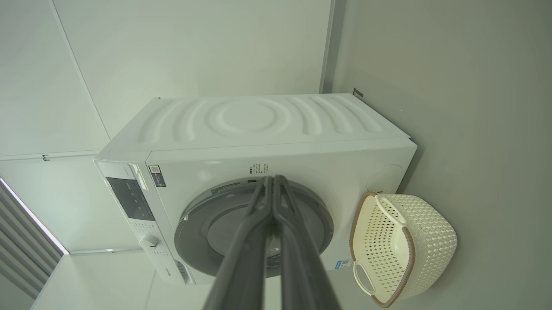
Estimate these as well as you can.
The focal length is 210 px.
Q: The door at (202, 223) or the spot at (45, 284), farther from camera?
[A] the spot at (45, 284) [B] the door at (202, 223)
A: A
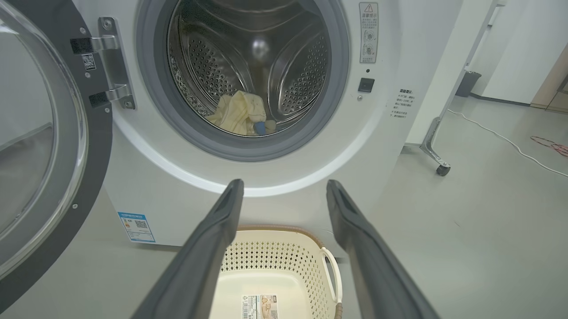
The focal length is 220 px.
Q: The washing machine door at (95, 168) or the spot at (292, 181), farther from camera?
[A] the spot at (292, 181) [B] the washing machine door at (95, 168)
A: A
